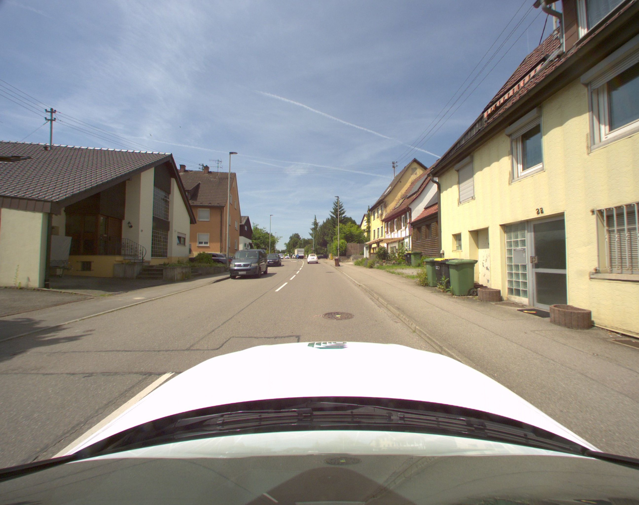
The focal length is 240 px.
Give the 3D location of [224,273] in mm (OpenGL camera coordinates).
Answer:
(-7619, -1687, -18325)

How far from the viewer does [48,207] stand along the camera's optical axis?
27.2 ft

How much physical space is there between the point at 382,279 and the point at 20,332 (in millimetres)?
11416

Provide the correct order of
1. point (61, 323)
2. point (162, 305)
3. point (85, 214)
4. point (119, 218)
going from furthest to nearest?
point (119, 218) → point (85, 214) → point (162, 305) → point (61, 323)

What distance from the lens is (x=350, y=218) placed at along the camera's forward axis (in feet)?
202

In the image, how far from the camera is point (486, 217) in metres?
6.89

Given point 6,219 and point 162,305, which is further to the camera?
point 6,219

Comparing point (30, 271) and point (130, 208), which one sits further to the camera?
point (130, 208)

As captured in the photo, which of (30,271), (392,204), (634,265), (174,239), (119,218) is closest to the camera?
(634,265)

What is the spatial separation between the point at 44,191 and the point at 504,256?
1601 centimetres

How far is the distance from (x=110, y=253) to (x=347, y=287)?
13.2 m

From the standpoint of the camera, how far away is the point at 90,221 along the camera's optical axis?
13628mm

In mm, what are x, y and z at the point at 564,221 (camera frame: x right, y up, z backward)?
(4676, 568, -4644)

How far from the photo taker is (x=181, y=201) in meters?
19.5

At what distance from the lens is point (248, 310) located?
21.6 feet

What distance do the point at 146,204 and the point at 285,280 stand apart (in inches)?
389

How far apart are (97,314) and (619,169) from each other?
11576 millimetres

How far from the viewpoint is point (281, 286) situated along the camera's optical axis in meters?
11.2

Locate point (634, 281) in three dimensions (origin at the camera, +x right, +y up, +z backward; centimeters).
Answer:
(469, -46, -361)

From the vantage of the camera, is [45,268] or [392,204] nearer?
[45,268]

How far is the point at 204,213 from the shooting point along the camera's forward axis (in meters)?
27.1

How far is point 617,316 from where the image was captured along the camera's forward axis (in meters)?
3.81

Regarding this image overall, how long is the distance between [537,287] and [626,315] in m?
1.81
